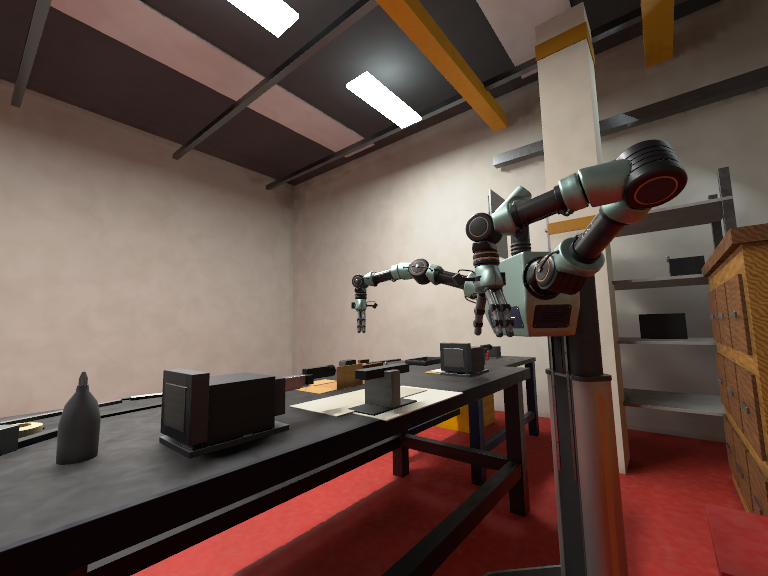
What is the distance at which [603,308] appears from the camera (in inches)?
107.76

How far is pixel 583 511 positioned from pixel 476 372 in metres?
0.92

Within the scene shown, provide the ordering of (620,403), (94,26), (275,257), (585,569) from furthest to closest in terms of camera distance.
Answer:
(275,257) → (94,26) → (620,403) → (585,569)

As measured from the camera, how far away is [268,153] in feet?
20.69

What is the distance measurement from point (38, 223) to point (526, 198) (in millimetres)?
6005

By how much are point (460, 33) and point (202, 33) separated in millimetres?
2795

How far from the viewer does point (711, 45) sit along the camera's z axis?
347.0 centimetres

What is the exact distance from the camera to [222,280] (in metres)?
6.31

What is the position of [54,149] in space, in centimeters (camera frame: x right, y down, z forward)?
(-445.5, -187.2, 467.1)

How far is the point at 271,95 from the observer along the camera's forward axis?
15.391 feet

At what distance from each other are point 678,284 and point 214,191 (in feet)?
22.36

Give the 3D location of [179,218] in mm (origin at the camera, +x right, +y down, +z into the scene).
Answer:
(-3450, -1173, 5830)

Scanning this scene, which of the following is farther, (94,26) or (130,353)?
(130,353)

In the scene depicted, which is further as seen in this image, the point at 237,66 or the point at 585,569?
the point at 237,66

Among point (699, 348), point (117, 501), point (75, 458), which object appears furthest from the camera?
point (699, 348)

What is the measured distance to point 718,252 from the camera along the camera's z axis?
181.7cm

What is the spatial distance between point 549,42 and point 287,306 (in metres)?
6.11

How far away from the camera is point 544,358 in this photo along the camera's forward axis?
4.23 m

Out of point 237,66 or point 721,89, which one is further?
point 237,66

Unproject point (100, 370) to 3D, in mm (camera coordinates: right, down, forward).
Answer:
(-3984, 1159, 4855)

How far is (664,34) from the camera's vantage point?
328.8cm

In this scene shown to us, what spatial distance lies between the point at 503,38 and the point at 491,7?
454 millimetres

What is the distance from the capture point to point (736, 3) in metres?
3.38
